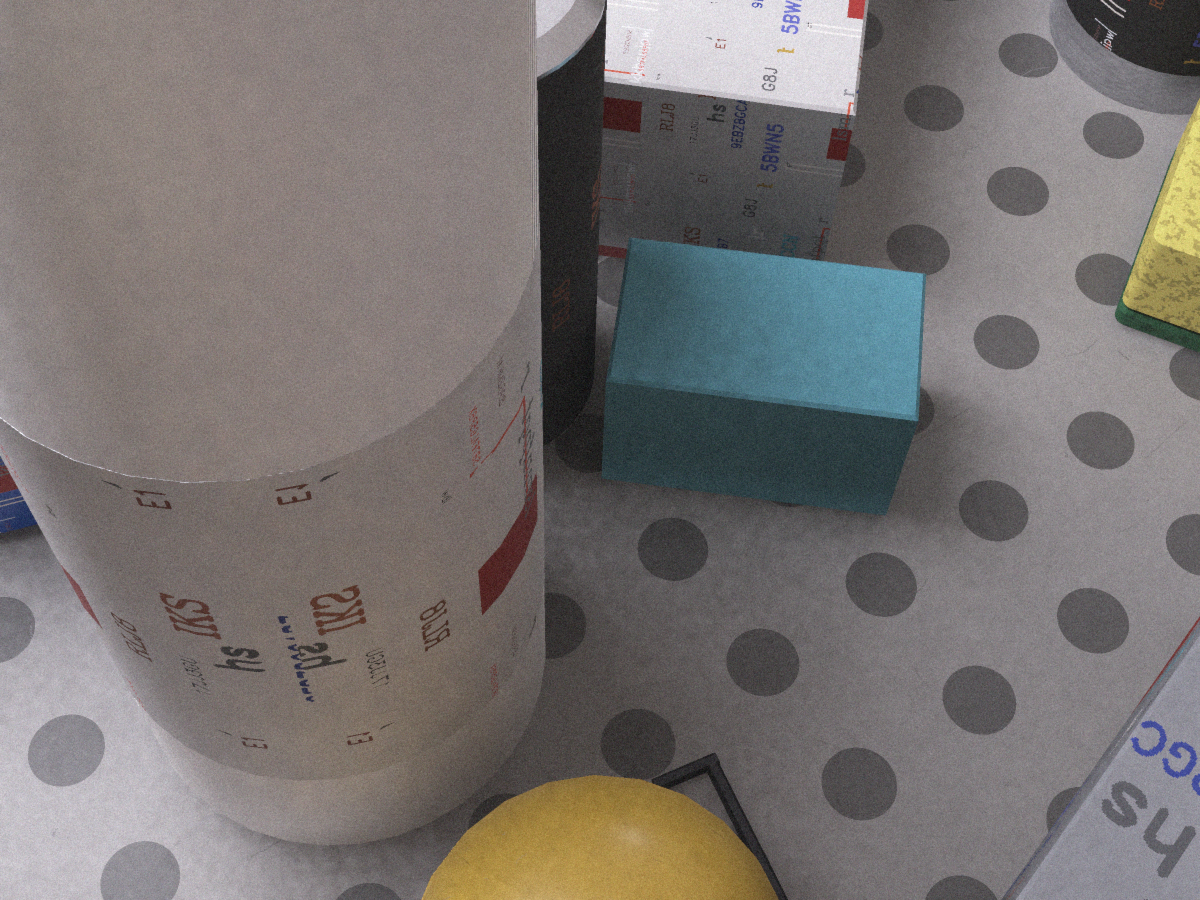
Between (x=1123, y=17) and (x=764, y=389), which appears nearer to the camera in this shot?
(x=764, y=389)

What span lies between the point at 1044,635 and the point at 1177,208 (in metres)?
0.105

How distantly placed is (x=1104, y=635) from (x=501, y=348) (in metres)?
0.201

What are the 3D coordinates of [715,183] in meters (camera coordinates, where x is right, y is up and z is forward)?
(0.027, 0.062, 0.408)

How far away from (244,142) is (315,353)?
40mm

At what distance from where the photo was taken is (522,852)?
0.302m

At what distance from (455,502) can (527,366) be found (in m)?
0.023

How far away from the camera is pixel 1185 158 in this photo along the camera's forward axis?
16.36 inches

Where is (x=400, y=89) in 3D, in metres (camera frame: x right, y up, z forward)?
(-0.021, 0.038, 0.182)

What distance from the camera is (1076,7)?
1.517ft

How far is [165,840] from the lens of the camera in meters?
0.363

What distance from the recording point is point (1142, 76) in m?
0.459

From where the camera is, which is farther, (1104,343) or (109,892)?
(1104,343)

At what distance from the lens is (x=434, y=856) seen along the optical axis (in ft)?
1.190

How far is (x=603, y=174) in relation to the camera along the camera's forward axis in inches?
16.23

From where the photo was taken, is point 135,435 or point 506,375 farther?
point 506,375

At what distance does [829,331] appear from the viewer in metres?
0.378

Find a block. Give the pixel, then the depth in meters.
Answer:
(763,376), 0.371 meters
